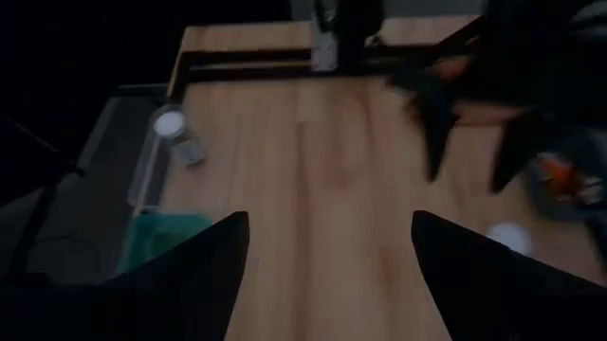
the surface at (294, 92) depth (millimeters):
654
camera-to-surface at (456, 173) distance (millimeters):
549
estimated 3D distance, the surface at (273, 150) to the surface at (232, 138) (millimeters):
87
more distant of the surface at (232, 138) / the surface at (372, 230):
surface at (232, 138)
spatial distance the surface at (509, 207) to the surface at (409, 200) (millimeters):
168
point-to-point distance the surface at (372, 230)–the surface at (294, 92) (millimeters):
332
